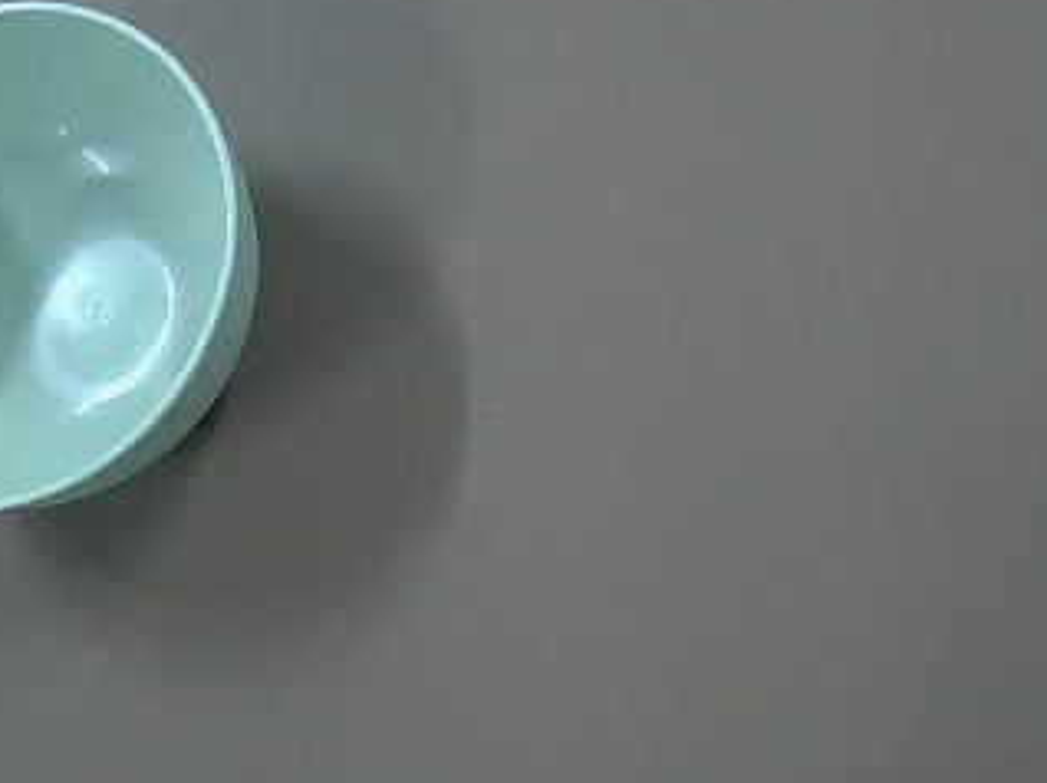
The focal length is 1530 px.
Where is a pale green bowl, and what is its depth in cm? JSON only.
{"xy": [11, 248], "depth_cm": 44.4}
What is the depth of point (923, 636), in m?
0.376
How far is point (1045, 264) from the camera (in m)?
0.383
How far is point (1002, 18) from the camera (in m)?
0.395
